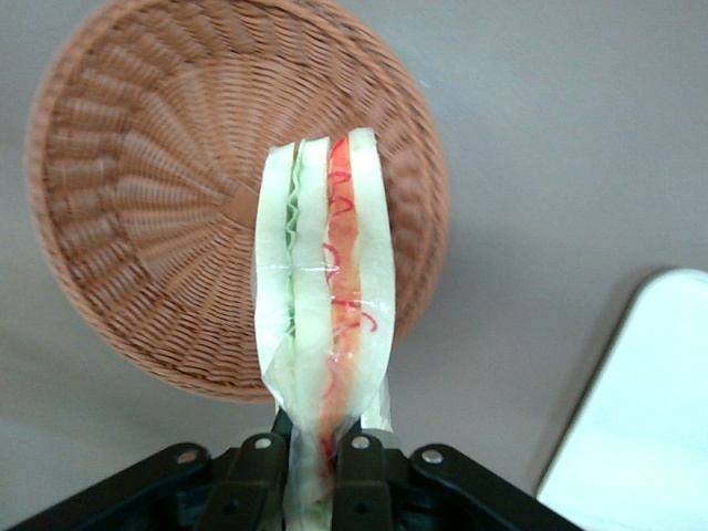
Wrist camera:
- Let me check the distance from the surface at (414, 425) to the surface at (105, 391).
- About 11.6 inches, straight-line.
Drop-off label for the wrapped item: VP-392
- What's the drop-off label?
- It's VP-392.
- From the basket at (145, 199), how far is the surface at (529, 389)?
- Best guess: 14.1 inches.
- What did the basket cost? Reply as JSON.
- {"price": null, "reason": "can't tell from the photo"}
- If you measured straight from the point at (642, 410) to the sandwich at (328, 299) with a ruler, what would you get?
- That's roughly 14.3 inches.
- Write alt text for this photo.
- A black gripper holds a plastic-wrapped sandwich over a round wicker basket on a grey surface.
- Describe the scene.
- A black gripper holds a wrapped sandwich with orange and green filling in front of a round woven basket. The basket rests on a plain grey surface. A pale object with a rounded corner is partly visible at the right.
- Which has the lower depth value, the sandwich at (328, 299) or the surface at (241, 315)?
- The sandwich at (328, 299), I think.
